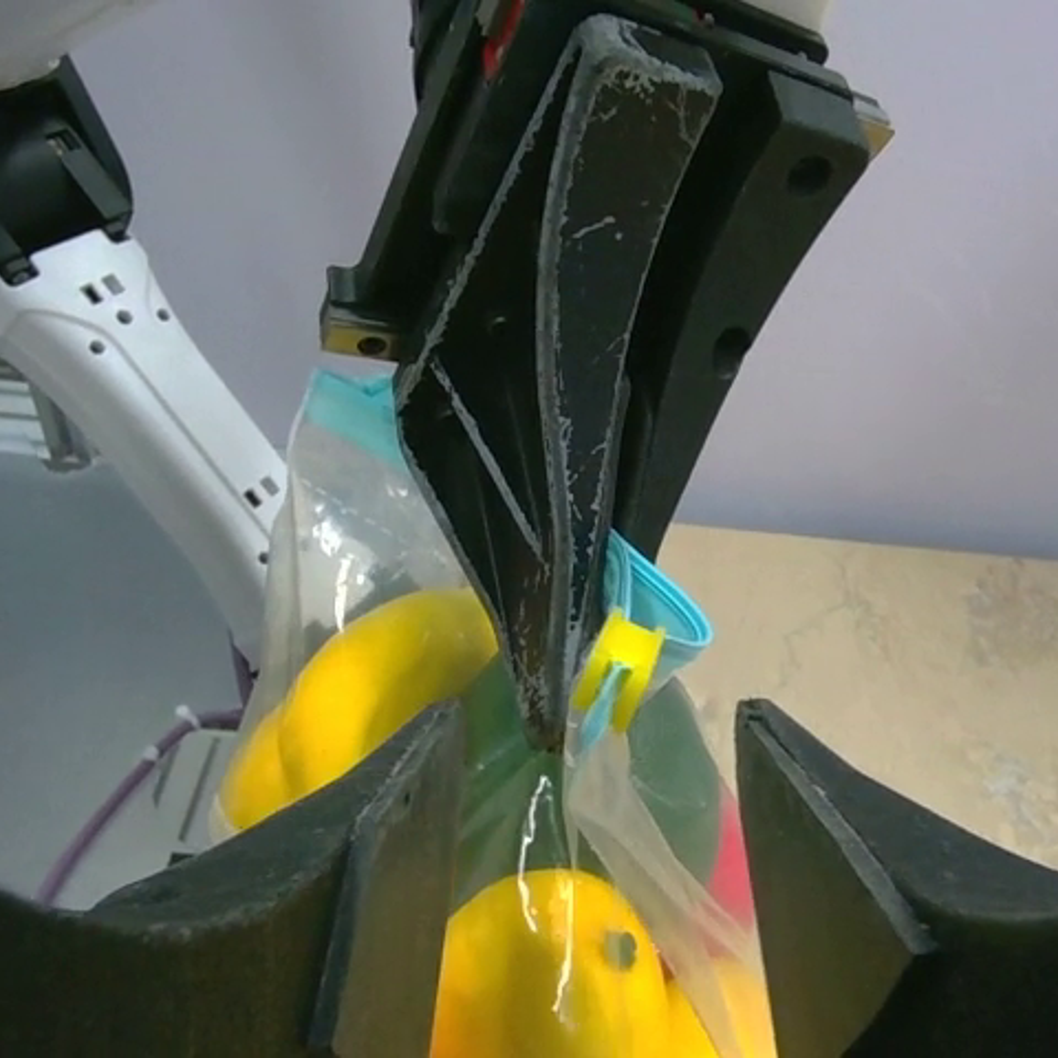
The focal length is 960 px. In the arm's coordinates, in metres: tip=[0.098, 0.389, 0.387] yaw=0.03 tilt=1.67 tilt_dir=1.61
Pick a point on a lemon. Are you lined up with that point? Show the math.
Lemon: at (552, 986)
Where the gripper would land if it went straight down: (569, 854)
Gap right in the image ~ -0.002 m
Gap up in the image ~ -0.022 m
Image right, in the arm's axes = (cos(yaw), sin(yaw)) = (cos(0.03), sin(0.03)) = (1.000, 0.030)
Image up, in the arm's axes = (-sin(yaw), cos(yaw)) = (-0.030, 1.000)
Move = gap right * image right + gap up * image up = -0.002 * (1.000, 0.030) + (-0.022) * (-0.030, 1.000) = (-0.001, -0.022) m
Goal = tip + move = (0.098, 0.389) + (-0.001, -0.022) = (0.097, 0.367) m
Distance to move = sqrt((-0.001)**2 + (-0.022)**2) = 0.022 m
Lined up (within 0.02 m)? 0.022 >= 0.02, so no
